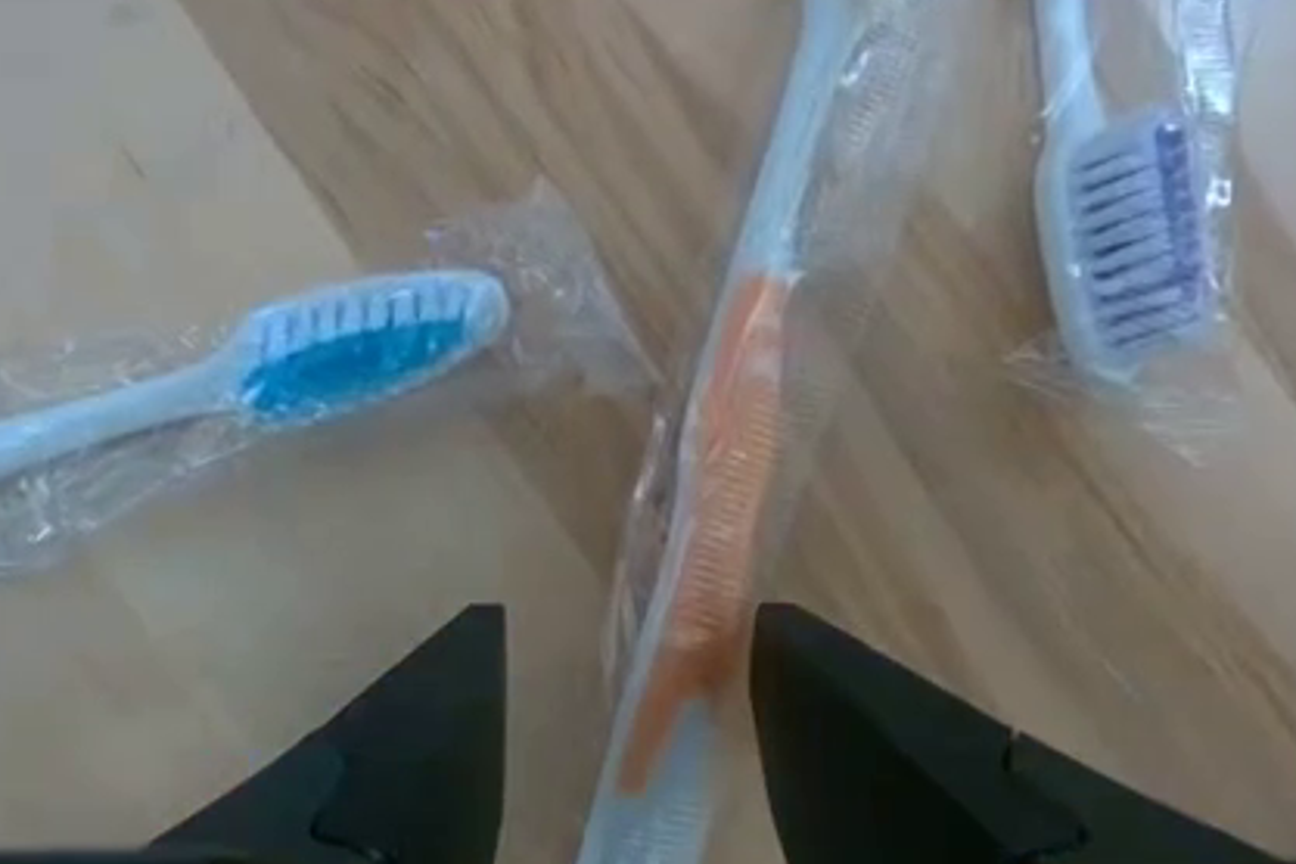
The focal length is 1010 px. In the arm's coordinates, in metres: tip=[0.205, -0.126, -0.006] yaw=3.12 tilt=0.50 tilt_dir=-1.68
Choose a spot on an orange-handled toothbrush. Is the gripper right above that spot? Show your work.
Orange-handled toothbrush: pixel (700, 526)
Spot straight below the gripper: (637, 646)
Error right in the image ≈ 0.008 m
Error up in the image ≈ 0.014 m
Image right, in the arm's axes = (cos(yaw), sin(yaw)) = (cos(3.12), sin(3.12)) = (-1.000, 0.022)
Image up, in the arm's axes = (-sin(yaw), cos(yaw)) = (-0.022, -1.000)
Move = error right × image right + error up × image up = 0.008 × (-1.000, 0.022) + 0.014 × (-0.022, -1.000) = (-0.008, -0.014) m
Target = tip + move = (0.205, -0.126) + (-0.008, -0.014) = (0.197, -0.140) m
Length of the move = √((-0.008)² + (-0.014)²) = 0.016 m
Lined up (within 0.02 m)? 0.016 < 0.02, so yes
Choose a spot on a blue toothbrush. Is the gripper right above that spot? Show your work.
Blue toothbrush: pixel (20, 449)
Spot straight below the gripper: (637, 646)
Error right in the image ≈ -0.071 m
Error up in the image ≈ 0.022 m
Image right, in the arm's axes = (cos(yaw), sin(yaw)) = (cos(3.12), sin(3.12)) = (-1.000, 0.022)
Image up, in the arm's axes = (-sin(yaw), cos(yaw)) = (-0.022, -1.000)
Move = error right × image right + error up × image up = -0.071 × (-1.000, 0.022) + 0.022 × (-0.022, -1.000) = (0.071, -0.024) m
Target = tip + move = (0.205, -0.126) + (0.071, -0.024) = (0.276, -0.150) m
Length of the move = √(0.071² + (-0.024)²) = 0.075 m
Lined up (within 0.02 m)? 0.075 ≥ 0.02, so no
